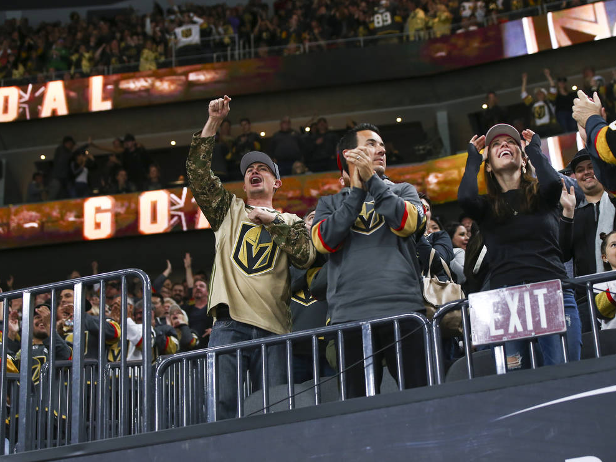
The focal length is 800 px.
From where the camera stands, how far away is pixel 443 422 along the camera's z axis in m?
3.40

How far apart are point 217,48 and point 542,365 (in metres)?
15.7

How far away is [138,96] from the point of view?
18.2 meters

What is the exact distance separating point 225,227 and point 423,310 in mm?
1430

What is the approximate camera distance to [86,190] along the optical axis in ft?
55.1

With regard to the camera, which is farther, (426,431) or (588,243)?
(588,243)

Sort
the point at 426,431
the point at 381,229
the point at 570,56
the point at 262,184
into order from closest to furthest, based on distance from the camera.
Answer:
the point at 426,431 → the point at 381,229 → the point at 262,184 → the point at 570,56

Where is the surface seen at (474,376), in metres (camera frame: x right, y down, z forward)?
(0.82, 0.71, 3.93)

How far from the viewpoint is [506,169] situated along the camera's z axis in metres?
4.27

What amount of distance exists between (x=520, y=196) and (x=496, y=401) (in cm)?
123

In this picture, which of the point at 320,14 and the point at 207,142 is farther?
the point at 320,14

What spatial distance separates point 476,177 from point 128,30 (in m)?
17.4

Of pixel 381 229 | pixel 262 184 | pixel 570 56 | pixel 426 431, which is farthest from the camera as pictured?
pixel 570 56

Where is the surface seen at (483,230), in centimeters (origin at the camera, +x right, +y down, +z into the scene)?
(92, 0, 419)

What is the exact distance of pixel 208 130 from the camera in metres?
4.86

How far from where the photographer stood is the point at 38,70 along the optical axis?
1974 centimetres

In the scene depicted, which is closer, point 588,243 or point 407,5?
point 588,243

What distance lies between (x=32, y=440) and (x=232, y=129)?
14884 mm

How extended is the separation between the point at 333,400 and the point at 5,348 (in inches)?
70.4

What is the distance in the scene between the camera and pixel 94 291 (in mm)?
11311

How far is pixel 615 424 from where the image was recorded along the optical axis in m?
3.19

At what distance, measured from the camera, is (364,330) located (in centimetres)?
377

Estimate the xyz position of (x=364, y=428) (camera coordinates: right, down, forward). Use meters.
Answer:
(0.25, 0.87, 3.52)
